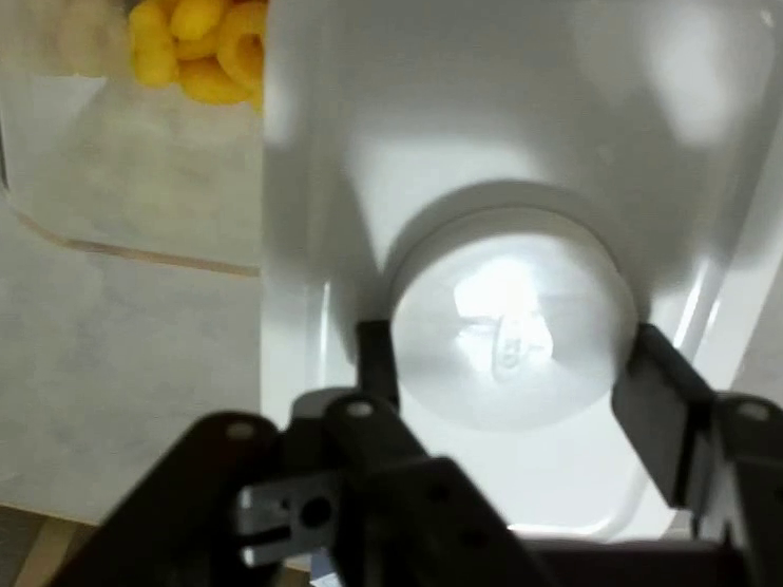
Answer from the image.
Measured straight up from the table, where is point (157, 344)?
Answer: It's 0.000 metres up.
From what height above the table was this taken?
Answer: The camera is at 0.367 metres.
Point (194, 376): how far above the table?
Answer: Its height is 0.000 metres.
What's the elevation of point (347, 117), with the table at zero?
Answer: It's 0.221 metres up.
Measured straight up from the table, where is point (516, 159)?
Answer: It's 0.219 metres up.
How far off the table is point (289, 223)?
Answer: It's 0.227 metres up.
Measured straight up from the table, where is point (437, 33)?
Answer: It's 0.218 metres up.
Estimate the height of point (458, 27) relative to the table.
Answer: It's 0.218 metres up.
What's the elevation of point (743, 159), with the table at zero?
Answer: It's 0.218 metres up.
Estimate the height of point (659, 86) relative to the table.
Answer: Its height is 0.217 metres.
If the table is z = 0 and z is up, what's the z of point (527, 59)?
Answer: Its height is 0.217 metres.
